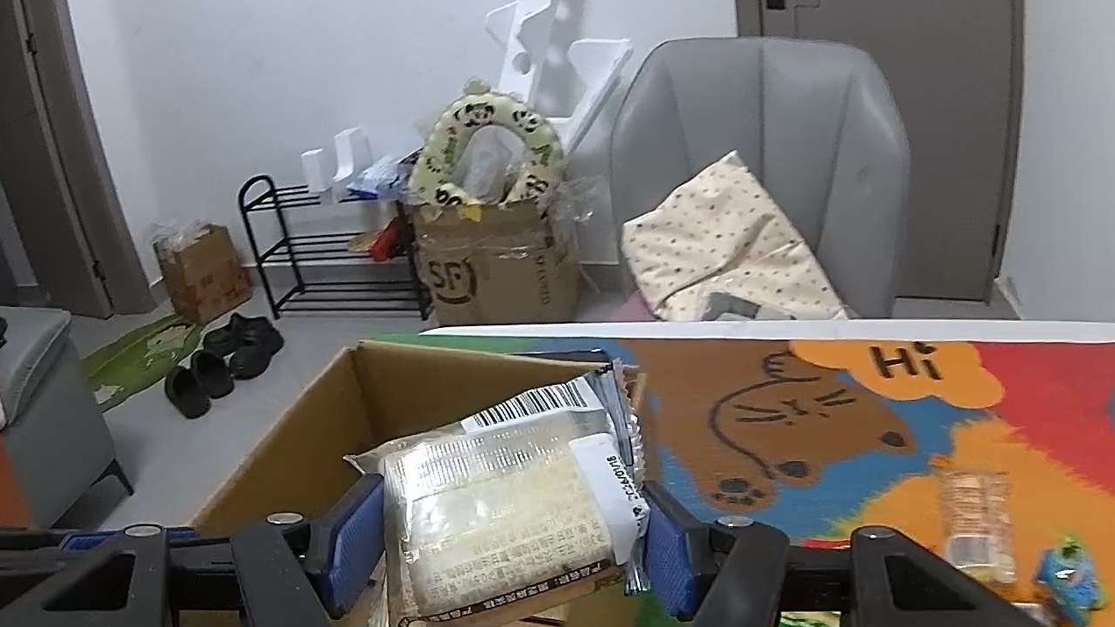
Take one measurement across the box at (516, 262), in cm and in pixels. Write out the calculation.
Actual size ≈ 44.5 cm
Edge pixels: (418, 267), (577, 260)
Size in the image = √((577 - 418)² + (267 - 260)²) = 159 px
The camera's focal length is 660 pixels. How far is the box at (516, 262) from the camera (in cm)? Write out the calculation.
Distance = focal length × actual size / size in the image = 660 × 44.5 / 159 = 184.7 cm
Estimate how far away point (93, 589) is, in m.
0.071
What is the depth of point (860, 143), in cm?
82.5
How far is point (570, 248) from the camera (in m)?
1.802
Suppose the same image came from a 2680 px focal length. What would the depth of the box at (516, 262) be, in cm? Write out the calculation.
Distance = focal length × actual size / size in the image = 2680 × 44.5 / 159 = 750.1 cm
